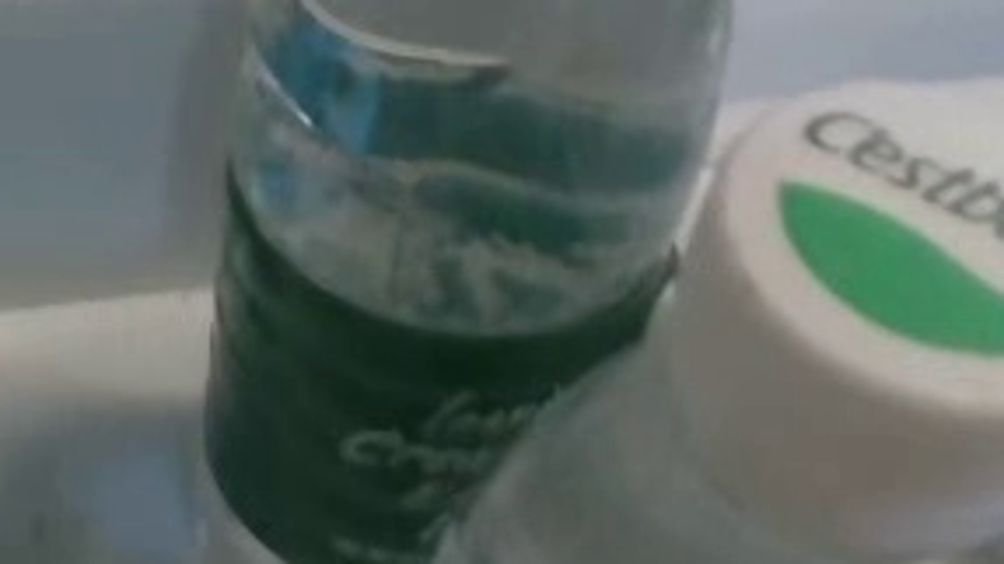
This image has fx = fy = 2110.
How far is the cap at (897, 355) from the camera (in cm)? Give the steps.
Actual span ≈ 3.4 cm
Endpoints: (833, 549), (979, 111)
Apparent span = sqrt((979 - 833)^2 + (549 - 111)^2) = 462 px
Distance from the camera = focal length * actual span / apparent span = 2110 * 3.4 / 462 = 15.5 cm
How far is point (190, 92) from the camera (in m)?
0.34
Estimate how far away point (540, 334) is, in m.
0.26
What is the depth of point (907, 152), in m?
0.15
